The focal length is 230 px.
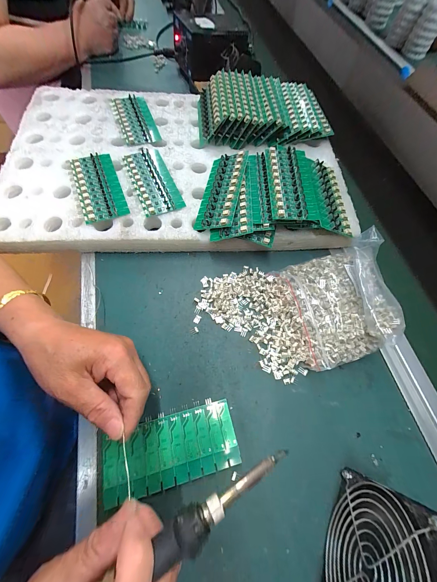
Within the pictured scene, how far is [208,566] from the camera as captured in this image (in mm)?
215

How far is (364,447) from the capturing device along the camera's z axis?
262 millimetres

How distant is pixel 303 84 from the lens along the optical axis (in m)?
0.450

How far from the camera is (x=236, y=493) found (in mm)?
149

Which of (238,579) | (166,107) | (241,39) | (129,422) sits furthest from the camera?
(241,39)

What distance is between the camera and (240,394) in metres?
0.278

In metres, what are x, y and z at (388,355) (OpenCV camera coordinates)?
(0.225, 0.086, 0.301)

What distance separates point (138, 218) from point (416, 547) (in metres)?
0.416

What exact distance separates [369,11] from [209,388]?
1.253m

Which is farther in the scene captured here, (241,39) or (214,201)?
(241,39)

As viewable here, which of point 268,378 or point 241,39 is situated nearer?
point 268,378

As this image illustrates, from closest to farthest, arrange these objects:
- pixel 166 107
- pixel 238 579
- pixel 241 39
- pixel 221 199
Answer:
pixel 238 579
pixel 221 199
pixel 166 107
pixel 241 39

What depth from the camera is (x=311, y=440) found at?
0.860ft

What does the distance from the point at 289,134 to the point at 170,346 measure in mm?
410

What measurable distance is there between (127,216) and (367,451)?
430mm

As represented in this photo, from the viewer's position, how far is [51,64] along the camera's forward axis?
0.522m

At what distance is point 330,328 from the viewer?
0.945ft

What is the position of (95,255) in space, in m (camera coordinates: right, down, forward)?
(-0.189, -0.054, 0.349)

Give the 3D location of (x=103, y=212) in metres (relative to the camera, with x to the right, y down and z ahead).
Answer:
(-0.168, -0.115, 0.334)

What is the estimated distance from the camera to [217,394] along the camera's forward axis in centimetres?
27.7

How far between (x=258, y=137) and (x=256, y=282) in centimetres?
27.4

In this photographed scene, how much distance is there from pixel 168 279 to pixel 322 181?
11.13 inches
